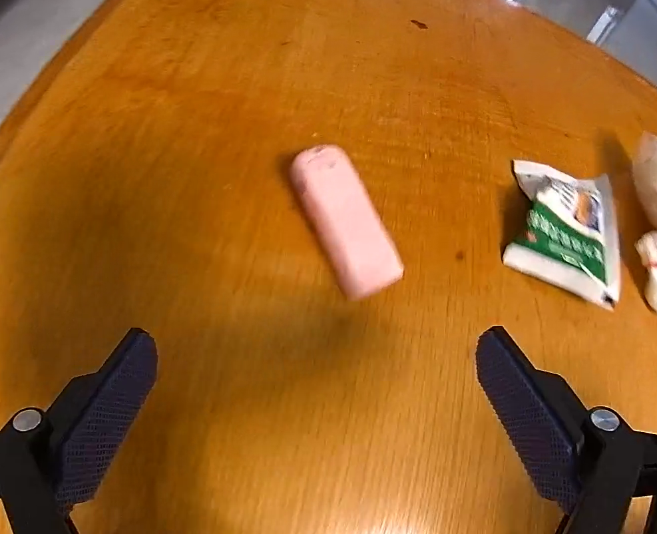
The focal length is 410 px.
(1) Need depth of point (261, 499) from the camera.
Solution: Approximately 13.3 cm
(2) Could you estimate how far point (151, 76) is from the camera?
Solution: Approximately 19.4 cm
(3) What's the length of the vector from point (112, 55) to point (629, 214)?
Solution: Approximately 36.0 cm
